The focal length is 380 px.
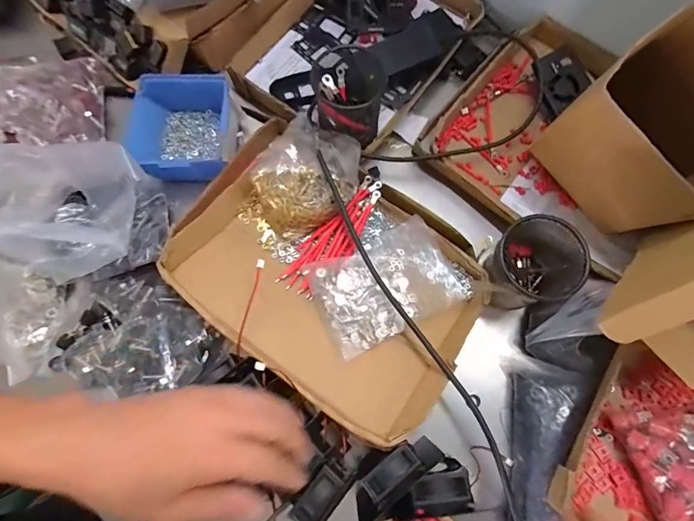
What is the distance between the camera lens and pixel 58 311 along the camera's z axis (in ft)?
1.512

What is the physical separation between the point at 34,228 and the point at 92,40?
14.69 inches

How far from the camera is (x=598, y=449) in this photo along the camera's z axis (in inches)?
14.85

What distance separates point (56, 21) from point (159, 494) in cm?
71.9

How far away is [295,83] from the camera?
1.787 ft

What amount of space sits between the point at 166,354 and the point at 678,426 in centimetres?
51.1

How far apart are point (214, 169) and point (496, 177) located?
0.364m

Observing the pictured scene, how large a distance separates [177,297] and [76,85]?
338 millimetres

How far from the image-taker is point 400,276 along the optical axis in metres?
0.444

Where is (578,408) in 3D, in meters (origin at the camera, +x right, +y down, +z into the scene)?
(0.243, 0.155, 0.396)

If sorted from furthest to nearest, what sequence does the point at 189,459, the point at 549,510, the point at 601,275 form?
the point at 601,275
the point at 549,510
the point at 189,459

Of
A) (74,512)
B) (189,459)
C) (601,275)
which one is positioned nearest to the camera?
(189,459)

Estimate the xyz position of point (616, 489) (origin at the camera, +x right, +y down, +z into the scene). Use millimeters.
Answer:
(262, 222, 367)

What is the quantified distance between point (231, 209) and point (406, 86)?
0.304 metres

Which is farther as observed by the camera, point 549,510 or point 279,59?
point 279,59

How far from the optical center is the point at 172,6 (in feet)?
1.664

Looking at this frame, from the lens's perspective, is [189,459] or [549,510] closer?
[189,459]

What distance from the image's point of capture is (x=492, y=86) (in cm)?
52.0

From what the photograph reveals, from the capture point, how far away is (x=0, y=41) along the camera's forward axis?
1.960ft

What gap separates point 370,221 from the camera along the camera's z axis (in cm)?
47.2

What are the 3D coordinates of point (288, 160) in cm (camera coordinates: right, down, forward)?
(-6.8, -11.7, 44.6)

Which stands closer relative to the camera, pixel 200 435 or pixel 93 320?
pixel 200 435

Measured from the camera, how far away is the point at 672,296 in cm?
25.5
